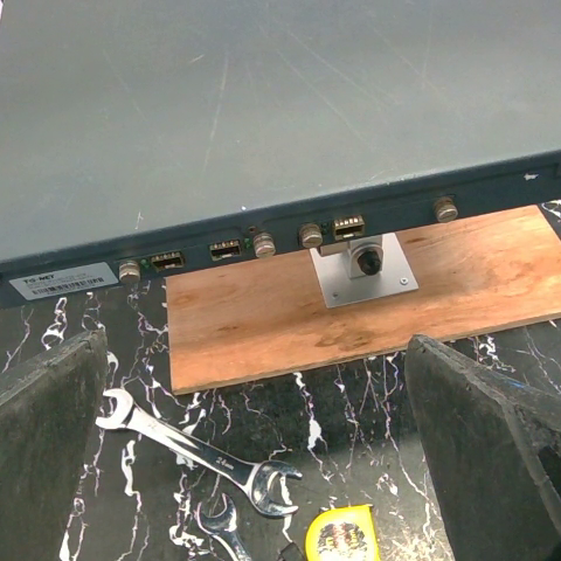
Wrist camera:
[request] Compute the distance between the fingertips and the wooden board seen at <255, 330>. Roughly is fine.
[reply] Estimated at 384 mm.
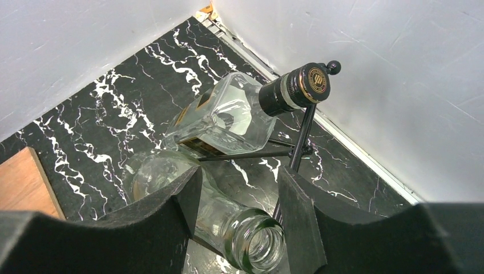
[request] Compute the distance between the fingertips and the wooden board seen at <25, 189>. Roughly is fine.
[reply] Estimated at 441 mm.
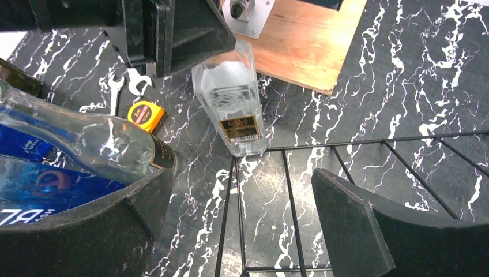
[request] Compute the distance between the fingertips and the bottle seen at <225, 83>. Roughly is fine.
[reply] Estimated at 120 mm.
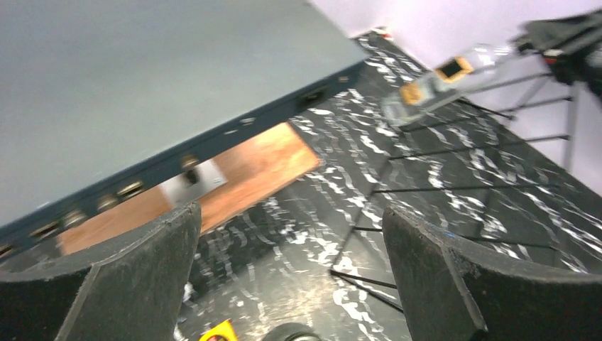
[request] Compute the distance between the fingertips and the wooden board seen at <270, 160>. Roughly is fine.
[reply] Estimated at 437 mm.
